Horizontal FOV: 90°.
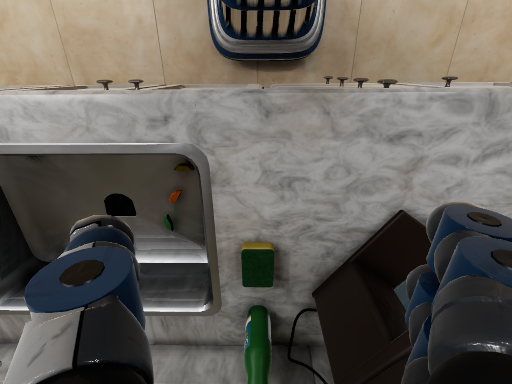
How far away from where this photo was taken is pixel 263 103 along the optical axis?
41.2 cm

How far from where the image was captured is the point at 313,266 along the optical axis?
55.2 cm

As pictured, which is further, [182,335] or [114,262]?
[182,335]

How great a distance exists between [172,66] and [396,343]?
133.9 centimetres

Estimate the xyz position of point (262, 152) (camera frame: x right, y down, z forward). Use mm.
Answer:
(11, -69, 447)

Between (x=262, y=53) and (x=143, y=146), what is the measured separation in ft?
2.775

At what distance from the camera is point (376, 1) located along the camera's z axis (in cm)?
111.2

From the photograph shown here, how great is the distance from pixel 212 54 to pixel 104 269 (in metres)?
1.328

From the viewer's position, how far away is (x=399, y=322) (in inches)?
16.91

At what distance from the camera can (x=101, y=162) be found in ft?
2.152

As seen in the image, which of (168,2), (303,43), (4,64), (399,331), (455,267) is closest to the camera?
(455,267)

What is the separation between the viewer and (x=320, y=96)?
408 millimetres

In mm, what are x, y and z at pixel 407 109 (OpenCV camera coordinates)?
(245, -133, 413)

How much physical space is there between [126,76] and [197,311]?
1178mm

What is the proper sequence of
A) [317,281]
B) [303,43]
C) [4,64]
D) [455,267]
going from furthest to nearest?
[4,64] > [303,43] > [317,281] > [455,267]

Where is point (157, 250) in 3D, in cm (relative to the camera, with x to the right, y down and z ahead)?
(-29.7, 17.6, 76.9)

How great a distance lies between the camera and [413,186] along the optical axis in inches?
18.48

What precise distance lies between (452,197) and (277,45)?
838 mm

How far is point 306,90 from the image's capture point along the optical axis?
413mm

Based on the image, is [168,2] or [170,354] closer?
[170,354]

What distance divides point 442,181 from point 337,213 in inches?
7.61

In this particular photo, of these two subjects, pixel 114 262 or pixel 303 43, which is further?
pixel 303 43

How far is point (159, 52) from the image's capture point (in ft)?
3.964
